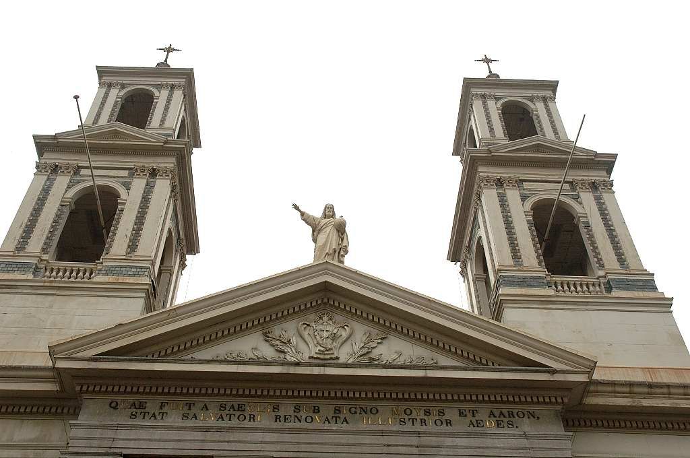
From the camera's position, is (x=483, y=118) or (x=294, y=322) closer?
(x=294, y=322)

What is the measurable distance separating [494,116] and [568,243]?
613 centimetres

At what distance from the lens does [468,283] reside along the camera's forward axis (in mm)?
28047

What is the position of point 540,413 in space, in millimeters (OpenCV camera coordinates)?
(4223, 3989, 16016)

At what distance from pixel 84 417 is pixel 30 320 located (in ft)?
17.2

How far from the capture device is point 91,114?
28047 mm

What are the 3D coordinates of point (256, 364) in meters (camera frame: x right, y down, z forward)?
(-1.90, 2.90, 15.89)

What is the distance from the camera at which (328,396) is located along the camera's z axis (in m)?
16.0

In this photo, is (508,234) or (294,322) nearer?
(294,322)

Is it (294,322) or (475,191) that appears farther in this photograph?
(475,191)

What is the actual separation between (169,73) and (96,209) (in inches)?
300

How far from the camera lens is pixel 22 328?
19234mm

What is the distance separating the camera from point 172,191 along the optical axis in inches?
997

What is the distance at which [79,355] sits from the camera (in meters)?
15.9

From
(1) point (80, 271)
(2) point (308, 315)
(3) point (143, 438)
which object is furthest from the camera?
(1) point (80, 271)

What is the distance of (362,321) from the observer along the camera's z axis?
1778 cm

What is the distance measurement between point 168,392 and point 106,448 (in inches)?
66.4

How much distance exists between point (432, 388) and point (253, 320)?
4474 mm

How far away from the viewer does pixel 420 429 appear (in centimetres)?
1552

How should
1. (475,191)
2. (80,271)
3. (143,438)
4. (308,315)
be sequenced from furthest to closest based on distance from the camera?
(475,191)
(80,271)
(308,315)
(143,438)

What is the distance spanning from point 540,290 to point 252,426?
976 cm

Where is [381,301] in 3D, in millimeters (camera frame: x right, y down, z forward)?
(856, 1720, 17562)

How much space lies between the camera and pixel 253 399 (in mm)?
15891
